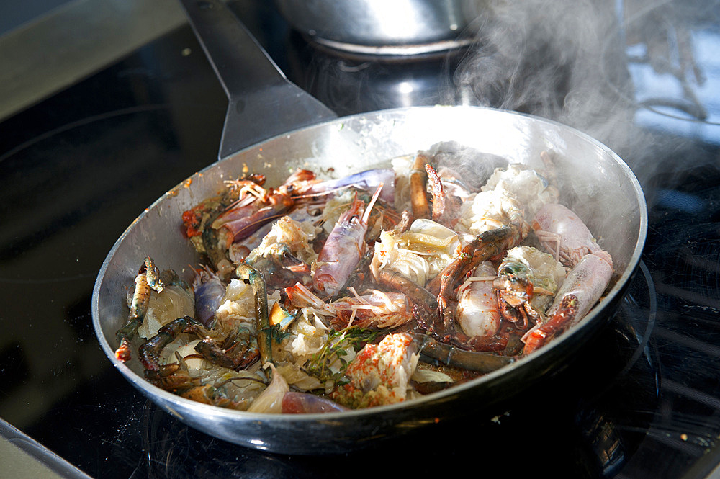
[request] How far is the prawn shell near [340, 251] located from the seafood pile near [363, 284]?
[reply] 2.2 cm
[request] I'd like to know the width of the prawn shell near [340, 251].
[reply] 1.9 cm
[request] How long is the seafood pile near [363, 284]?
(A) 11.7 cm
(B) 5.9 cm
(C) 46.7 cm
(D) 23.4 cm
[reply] D
